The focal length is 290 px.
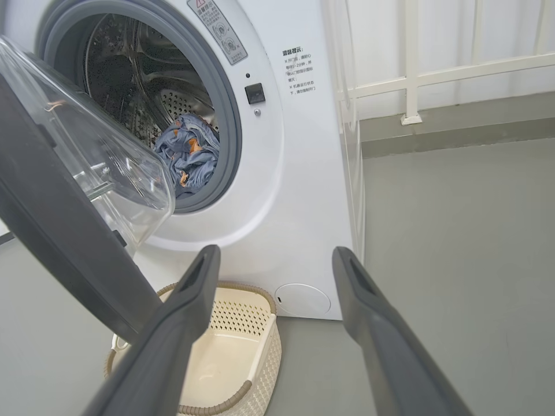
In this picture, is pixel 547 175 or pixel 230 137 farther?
pixel 547 175

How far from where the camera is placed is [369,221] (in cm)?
75.9

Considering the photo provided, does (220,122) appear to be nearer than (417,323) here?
Yes

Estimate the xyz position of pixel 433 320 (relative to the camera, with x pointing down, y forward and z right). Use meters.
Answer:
(0.196, 0.493, 0.271)

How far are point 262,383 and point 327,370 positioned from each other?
0.453 ft

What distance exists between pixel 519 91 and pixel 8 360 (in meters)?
1.761

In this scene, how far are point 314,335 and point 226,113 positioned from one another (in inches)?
16.66

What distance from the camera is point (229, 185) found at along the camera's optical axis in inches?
17.05

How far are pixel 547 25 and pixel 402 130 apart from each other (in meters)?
0.494

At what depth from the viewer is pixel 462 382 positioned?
405 millimetres

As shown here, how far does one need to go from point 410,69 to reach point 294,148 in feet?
2.631

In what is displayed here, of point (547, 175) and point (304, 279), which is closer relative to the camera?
point (304, 279)

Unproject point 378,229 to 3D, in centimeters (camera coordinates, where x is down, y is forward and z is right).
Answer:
(5.3, 73.0, 26.0)

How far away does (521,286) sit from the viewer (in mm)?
501

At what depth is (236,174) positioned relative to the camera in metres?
0.416

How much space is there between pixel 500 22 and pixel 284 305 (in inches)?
41.43

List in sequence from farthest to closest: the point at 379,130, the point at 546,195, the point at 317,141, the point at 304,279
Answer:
1. the point at 379,130
2. the point at 546,195
3. the point at 304,279
4. the point at 317,141

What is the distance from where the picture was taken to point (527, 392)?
14.64 inches

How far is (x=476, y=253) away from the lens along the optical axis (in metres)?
0.590

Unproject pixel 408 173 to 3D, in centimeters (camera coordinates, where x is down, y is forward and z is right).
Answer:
(-11.1, 91.6, 42.1)

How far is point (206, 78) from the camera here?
1.108 feet

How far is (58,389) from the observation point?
561 mm

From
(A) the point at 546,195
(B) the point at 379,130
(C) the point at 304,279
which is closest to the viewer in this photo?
(C) the point at 304,279
